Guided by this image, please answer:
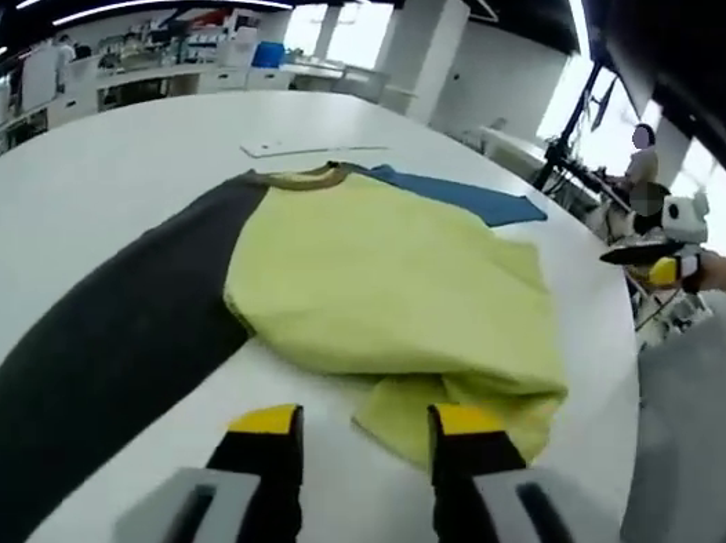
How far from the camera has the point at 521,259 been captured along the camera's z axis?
1.035 ft

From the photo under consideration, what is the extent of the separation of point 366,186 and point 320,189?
0.211ft

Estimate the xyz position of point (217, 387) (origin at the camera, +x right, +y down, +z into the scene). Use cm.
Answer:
(-7.9, 6.2, 13.4)

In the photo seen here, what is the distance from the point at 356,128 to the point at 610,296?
62.6cm

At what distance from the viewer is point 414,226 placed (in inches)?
11.99

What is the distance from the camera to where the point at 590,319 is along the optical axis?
28.8 centimetres

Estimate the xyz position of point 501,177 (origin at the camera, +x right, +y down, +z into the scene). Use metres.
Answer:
(0.363, -0.252, 0.675)

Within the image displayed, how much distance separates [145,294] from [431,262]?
236 mm

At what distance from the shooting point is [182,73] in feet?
4.690

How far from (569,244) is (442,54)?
4.391m

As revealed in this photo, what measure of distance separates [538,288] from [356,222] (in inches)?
8.34

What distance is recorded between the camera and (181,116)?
0.488 m

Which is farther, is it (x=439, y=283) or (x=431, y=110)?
(x=431, y=110)

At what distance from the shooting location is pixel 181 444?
0.104 meters

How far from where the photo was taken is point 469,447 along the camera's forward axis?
0.075 m

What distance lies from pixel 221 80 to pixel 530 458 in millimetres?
2441

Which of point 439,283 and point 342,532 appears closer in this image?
point 342,532

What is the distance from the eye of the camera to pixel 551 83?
3144 mm

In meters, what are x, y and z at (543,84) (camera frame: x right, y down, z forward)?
(2.847, -3.021, 3.239)

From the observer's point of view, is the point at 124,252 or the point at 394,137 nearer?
the point at 124,252

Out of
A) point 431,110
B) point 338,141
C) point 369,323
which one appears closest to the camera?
point 369,323

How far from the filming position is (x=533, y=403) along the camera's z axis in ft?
0.475

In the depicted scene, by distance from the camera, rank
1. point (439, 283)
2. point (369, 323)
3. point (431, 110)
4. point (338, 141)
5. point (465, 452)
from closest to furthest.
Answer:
point (465, 452) < point (369, 323) < point (439, 283) < point (338, 141) < point (431, 110)
